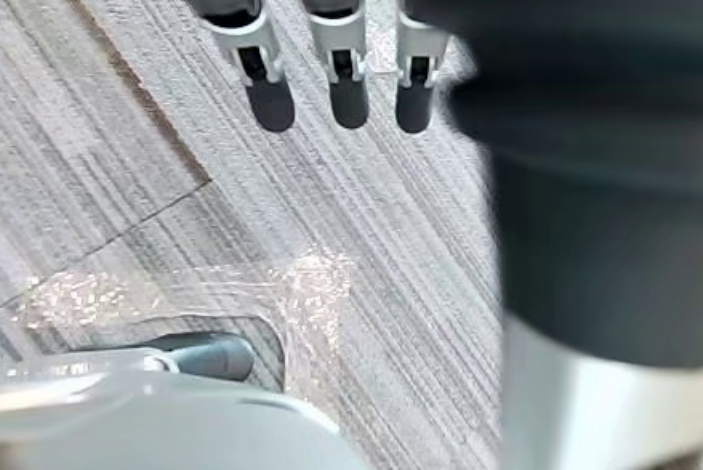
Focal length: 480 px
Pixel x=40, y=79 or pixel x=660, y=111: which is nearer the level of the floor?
It's pixel x=40, y=79.
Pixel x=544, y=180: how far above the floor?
Its height is 0.510m.
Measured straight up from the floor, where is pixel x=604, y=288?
It's 0.509m up.
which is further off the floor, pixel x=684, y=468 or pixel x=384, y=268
Pixel x=684, y=468 is higher.
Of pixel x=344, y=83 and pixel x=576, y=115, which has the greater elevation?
It's pixel x=576, y=115.
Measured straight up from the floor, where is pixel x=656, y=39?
Its height is 0.526m.
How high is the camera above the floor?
The camera is at 0.568m.
